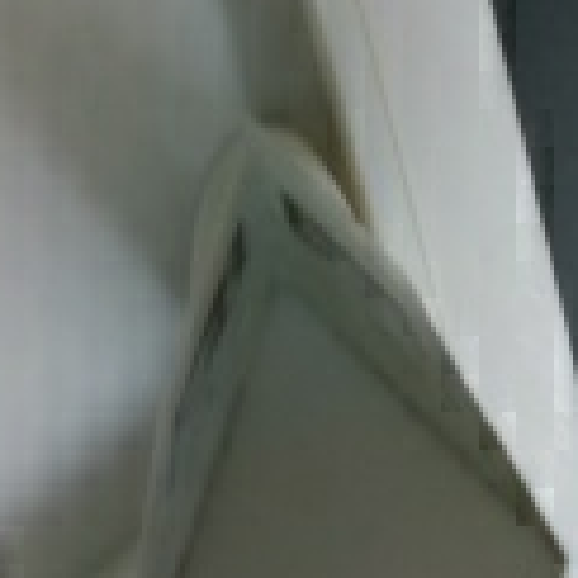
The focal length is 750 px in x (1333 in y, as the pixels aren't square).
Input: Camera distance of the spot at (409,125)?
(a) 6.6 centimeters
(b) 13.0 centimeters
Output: b
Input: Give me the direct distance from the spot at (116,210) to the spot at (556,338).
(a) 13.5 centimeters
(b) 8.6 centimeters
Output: b
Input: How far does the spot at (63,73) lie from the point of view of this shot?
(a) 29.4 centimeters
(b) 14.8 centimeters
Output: b
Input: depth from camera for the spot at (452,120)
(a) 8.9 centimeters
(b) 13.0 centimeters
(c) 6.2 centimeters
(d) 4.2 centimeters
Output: b
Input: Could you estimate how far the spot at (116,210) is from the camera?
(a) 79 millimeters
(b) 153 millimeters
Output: b
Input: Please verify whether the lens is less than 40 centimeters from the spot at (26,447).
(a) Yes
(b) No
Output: a
